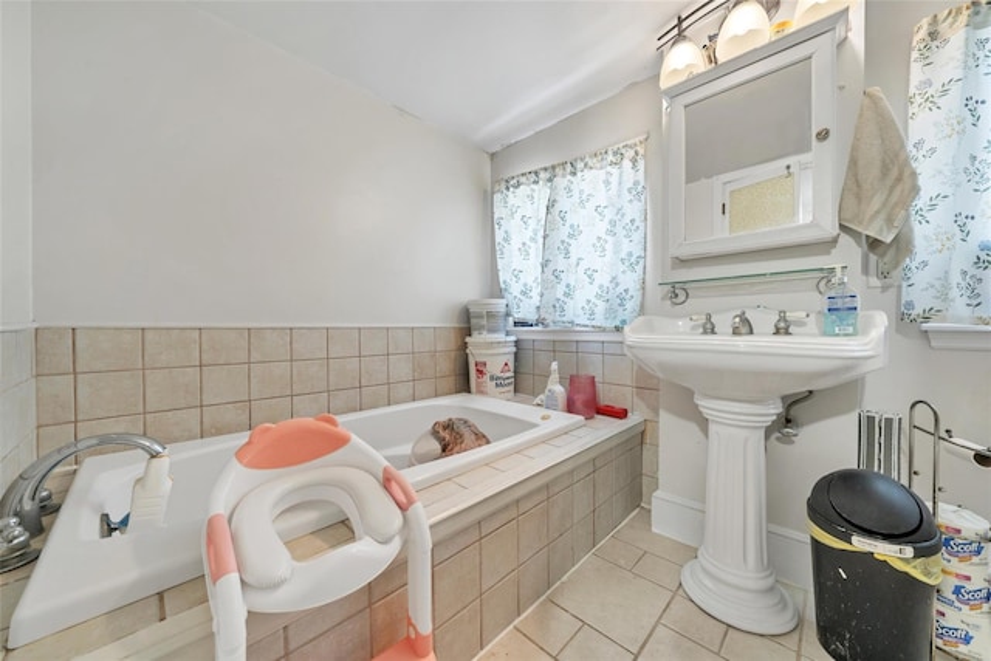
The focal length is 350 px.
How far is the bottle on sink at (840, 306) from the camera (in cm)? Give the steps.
Opposite edges: (842, 266), (839, 336)
Physical span ≈ 19.0 cm
Span in the image = sqrt((842 - 839)^2 + (336 - 266)^2) = 70 px
Depth = focal length * physical span / span in the image = 350 * 19.0 / 70 = 95.0 cm
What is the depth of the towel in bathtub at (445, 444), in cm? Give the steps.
Opposite edges: (410, 460), (489, 438)
Physical span ≈ 30.8 cm
Span in the image = sqrt((489 - 410)^2 + (460 - 438)^2) = 82 px
Depth = focal length * physical span / span in the image = 350 * 30.8 / 82 = 131.5 cm
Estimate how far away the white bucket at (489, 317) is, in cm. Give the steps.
Opposite edges: (468, 317), (507, 317)
Physical span ≈ 22.3 cm
Span in the image = 507 - 468 = 39 px
Depth = focal length * physical span / span in the image = 350 * 22.3 / 39 = 200.1 cm
